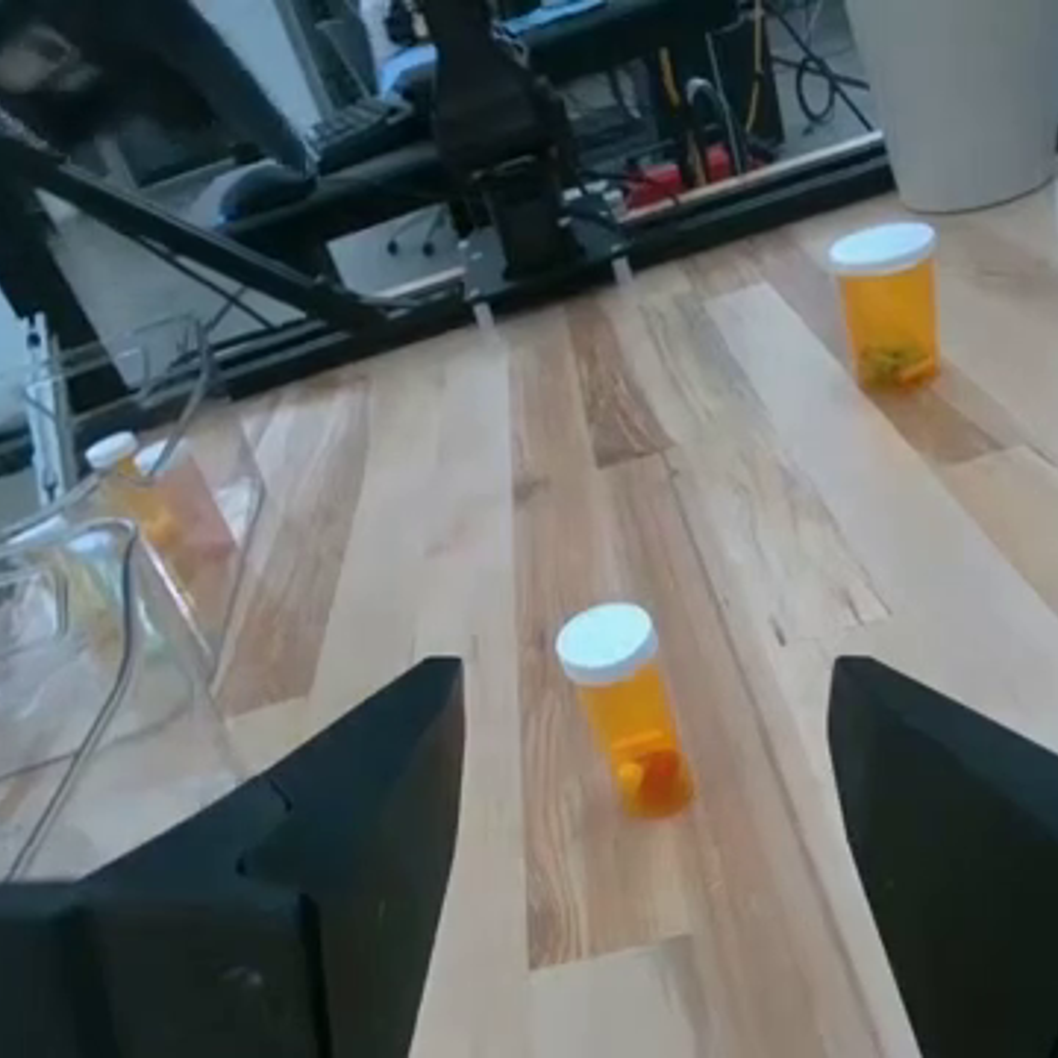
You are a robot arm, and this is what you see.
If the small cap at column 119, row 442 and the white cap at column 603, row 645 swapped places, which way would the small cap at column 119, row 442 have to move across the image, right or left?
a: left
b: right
b
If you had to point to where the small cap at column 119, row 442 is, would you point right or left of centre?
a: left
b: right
a
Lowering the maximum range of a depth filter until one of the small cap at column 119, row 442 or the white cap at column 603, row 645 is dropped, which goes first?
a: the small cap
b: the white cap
a
